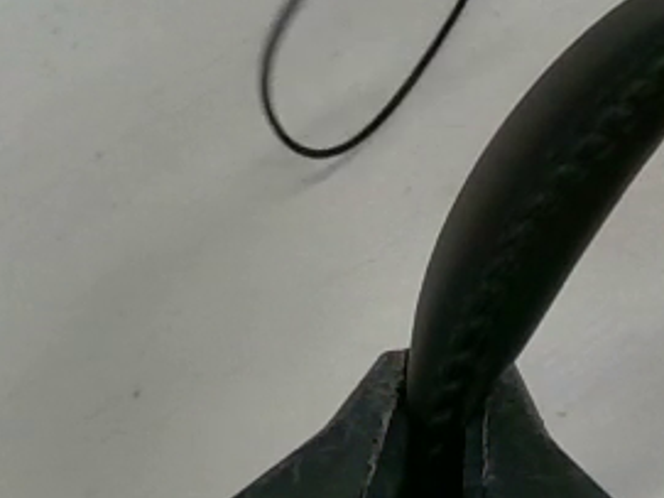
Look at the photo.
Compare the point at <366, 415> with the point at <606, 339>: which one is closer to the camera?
The point at <366, 415>
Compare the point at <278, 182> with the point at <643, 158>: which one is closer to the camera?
The point at <643, 158>
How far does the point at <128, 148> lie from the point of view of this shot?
0.388 metres
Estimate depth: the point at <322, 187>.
0.377 metres
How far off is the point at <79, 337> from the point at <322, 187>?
0.107 metres
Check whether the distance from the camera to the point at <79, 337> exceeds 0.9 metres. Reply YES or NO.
NO
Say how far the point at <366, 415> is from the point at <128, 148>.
0.292 metres
